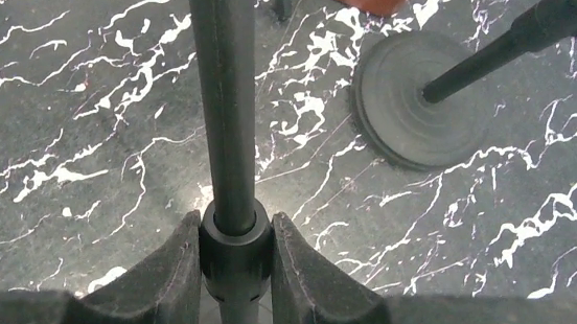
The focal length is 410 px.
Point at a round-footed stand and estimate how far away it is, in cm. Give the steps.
Location: (420, 135)
Edges: (421, 31), (421, 169)
Size in pixels = 169 - 31 = 138 px
Physical size ≈ 11.2 cm
Depth = focal length * physical size / size in pixels = 410 * 11.2 / 138 = 33.3 cm
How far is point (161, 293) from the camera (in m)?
0.078
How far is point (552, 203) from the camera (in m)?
0.331
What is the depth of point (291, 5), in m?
0.322
